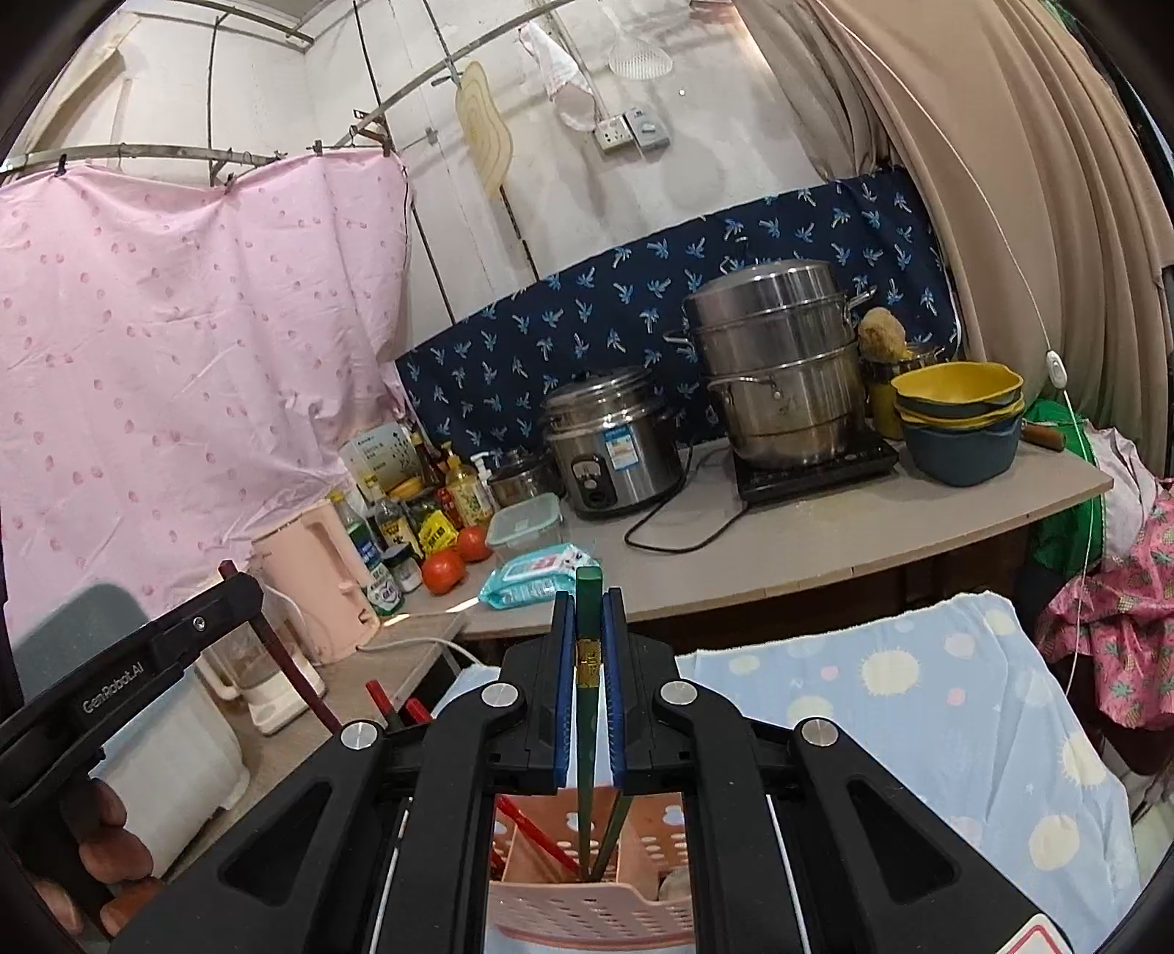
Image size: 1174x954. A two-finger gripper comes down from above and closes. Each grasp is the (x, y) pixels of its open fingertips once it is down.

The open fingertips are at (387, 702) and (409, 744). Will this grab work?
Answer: Yes

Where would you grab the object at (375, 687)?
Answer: [[378, 734], [415, 710]]

